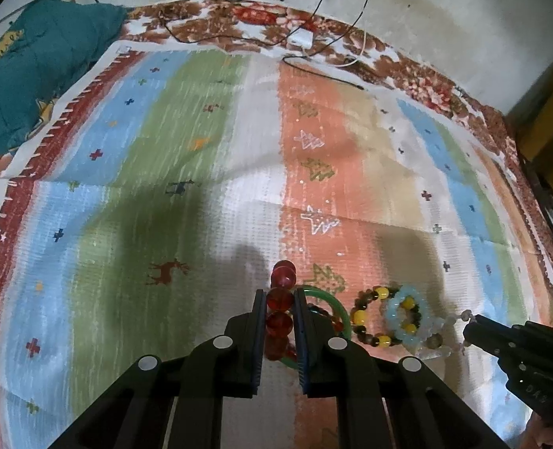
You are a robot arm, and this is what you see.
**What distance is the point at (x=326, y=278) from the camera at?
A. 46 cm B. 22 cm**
B

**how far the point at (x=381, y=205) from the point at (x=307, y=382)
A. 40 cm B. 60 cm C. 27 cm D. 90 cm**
C

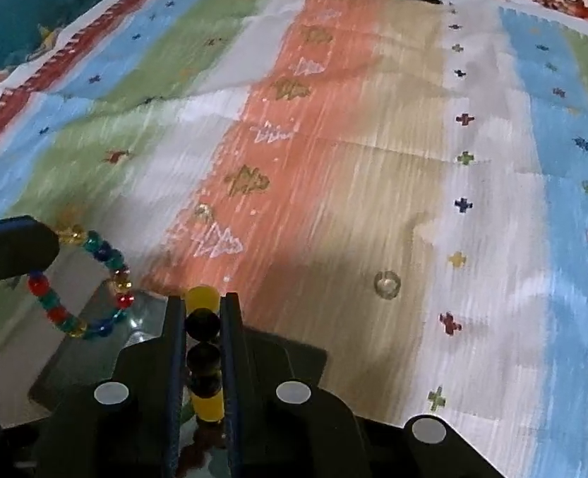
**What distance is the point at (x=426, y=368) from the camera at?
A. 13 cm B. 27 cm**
B

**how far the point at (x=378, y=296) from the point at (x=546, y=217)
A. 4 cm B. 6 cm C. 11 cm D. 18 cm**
D

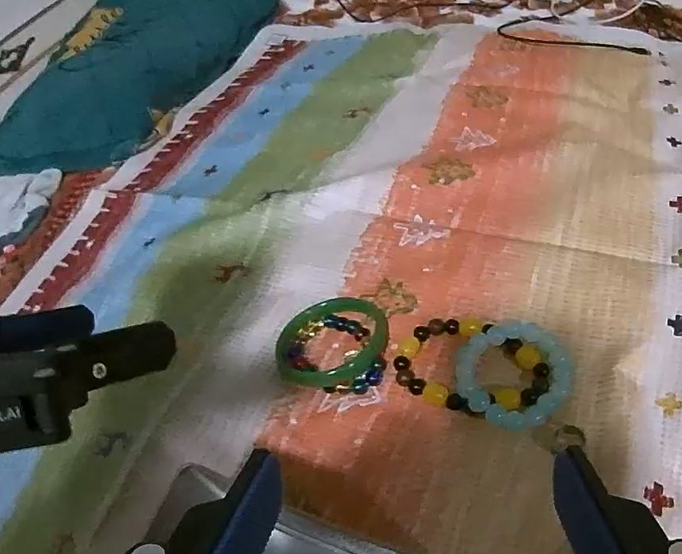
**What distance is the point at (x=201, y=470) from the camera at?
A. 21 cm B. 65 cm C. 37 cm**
A

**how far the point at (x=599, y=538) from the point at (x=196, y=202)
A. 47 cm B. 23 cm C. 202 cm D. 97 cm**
A

